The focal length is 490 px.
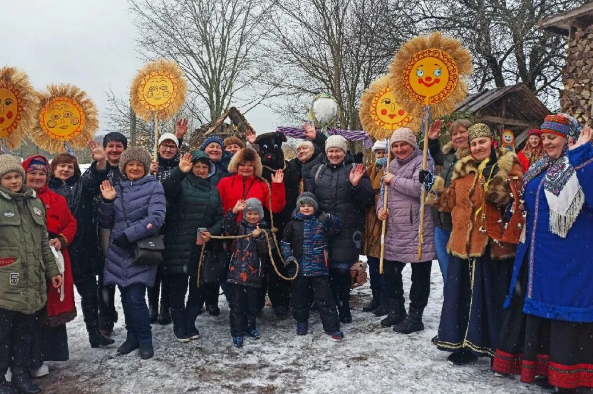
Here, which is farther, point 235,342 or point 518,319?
point 235,342

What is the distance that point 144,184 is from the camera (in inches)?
161

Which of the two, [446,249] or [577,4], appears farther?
[577,4]

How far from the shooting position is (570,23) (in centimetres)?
1046

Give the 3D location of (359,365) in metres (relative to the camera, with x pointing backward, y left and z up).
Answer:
(-3.91, -0.50, -1.34)

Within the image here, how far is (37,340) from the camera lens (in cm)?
349

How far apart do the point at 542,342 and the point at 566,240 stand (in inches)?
29.0

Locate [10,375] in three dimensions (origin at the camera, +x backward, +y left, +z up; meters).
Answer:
(-3.68, 2.24, -1.40)

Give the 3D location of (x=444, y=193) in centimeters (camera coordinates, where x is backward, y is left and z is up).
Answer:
(-412, -122, 2)

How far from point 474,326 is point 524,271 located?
1.99ft

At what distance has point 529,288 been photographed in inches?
134

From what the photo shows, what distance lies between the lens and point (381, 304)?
207 inches

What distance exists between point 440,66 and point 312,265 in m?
2.19

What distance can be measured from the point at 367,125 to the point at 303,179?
1.05 meters

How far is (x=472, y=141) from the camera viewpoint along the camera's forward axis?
12.8ft

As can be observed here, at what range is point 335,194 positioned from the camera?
4.77 metres

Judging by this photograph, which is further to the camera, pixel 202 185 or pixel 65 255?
pixel 202 185

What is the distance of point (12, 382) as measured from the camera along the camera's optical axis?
333 cm

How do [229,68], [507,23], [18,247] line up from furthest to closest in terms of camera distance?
[229,68], [507,23], [18,247]

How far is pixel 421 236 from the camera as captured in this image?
177 inches

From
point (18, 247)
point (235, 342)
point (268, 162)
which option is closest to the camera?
point (18, 247)

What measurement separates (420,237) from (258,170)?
1.64 meters

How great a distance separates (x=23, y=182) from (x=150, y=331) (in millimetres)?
1586
